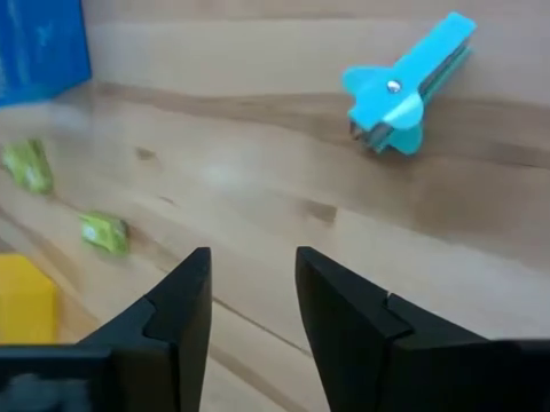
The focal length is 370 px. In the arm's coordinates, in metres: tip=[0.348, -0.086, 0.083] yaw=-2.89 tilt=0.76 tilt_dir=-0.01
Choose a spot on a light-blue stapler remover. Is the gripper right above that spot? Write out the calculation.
Light-blue stapler remover: pixel (392, 90)
Spot straight below the gripper: (386, 216)
Error right in the image ≈ 0.012 m
Error up in the image ≈ 0.054 m
Image right, in the arm's axes = (cos(yaw), sin(yaw)) = (cos(-2.89), sin(-2.89)) = (-0.969, -0.249)
Image up, in the arm's axes = (-sin(yaw), cos(yaw)) = (0.249, -0.969)
Move = error right * image right + error up * image up = 0.012 * (-0.969, -0.249) + 0.054 * (0.249, -0.969) = (0.002, -0.055) m
Goal = tip + move = (0.348, -0.086) + (0.002, -0.055) = (0.350, -0.141) m
Distance to move = sqrt(0.002^2 + (-0.055)^2) = 0.055 m
Lined up (within 0.02 m)? 0.055 >= 0.02, so no
